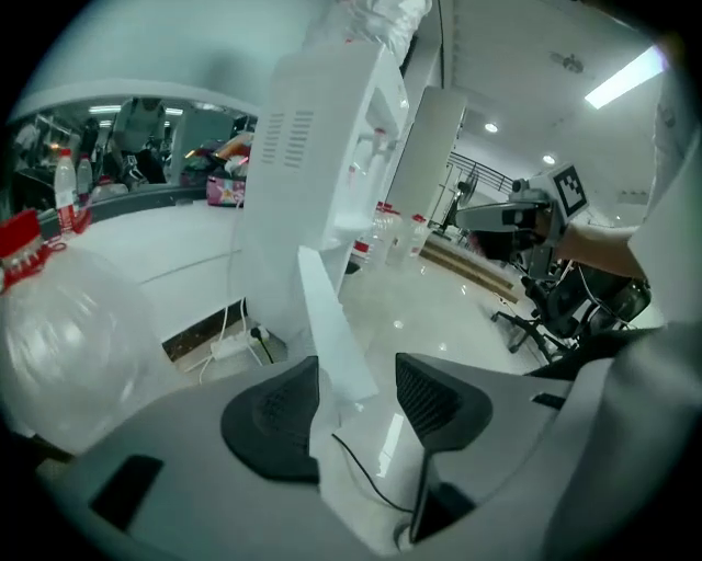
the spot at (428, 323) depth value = 90.8 centimetres
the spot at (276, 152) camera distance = 26.6 centimetres
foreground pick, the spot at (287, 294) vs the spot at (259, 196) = the spot at (259, 196)
